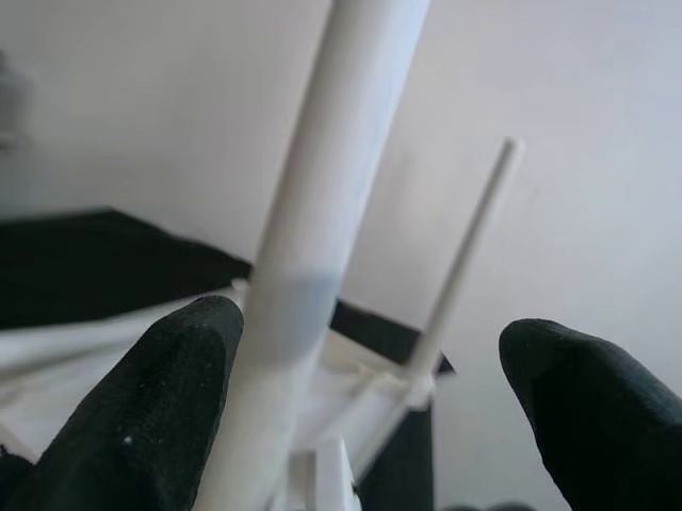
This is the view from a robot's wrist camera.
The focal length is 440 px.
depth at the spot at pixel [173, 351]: 7.1 cm
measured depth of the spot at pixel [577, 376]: 7.7 cm
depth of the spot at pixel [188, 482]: 7.0 cm
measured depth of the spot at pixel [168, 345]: 7.2 cm
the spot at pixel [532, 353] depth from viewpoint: 8.8 cm
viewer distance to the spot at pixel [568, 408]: 7.7 cm
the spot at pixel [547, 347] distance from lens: 8.4 cm
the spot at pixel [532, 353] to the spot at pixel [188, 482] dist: 6.8 cm
